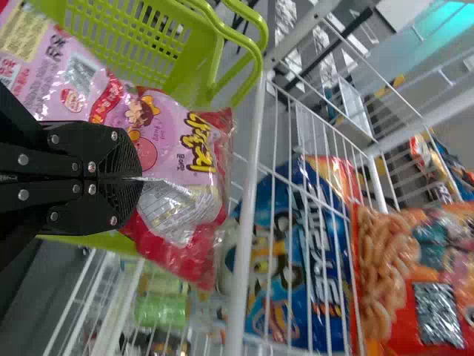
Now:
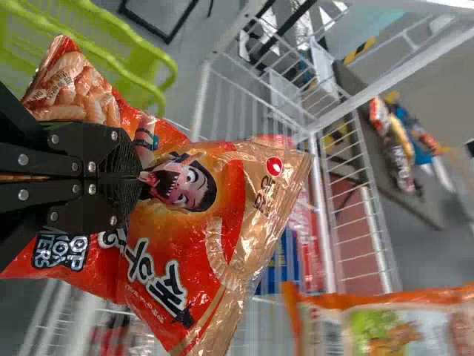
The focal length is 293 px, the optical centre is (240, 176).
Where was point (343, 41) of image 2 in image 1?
[370, 78]
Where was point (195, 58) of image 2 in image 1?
[223, 92]
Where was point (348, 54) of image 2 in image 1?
[376, 90]
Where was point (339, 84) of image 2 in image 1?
[372, 118]
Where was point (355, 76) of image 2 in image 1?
[390, 110]
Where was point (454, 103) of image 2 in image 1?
out of view
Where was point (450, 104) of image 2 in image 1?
out of view
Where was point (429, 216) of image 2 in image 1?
out of view
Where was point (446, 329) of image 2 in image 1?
out of view
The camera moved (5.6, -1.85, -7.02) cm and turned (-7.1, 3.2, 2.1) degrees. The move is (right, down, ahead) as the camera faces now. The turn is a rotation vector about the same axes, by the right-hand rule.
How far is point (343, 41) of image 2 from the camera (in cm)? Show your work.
Match in image 1: (370, 78)
Lens distortion: small
Corrected for the turn = (370, 78) rotated by (7.1, -3.2, -2.1) degrees = (353, 34)
Shift in x = 353 − 343 = 10 px
Pixels from centre = 353 − 240 = 113 px
Depth = (focal length × move right − pixels from centre × move ahead) / shift = (293 × 5.6 − 113 × (-7.02)) / 10 = (1640.8 − (-793.26)) / 10 = 2434.06 / 10 = 243.4 cm
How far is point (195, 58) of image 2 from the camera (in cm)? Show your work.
Match in image 1: (223, 92)
Lens distortion: small
Corrected for the turn = (223, 92) rotated by (7.1, -3.2, -2.1) degrees = (201, 52)
Shift in x = 201 − 195 = 6 px, too small to triangulate
Depth by eye ≈ 202.2 cm
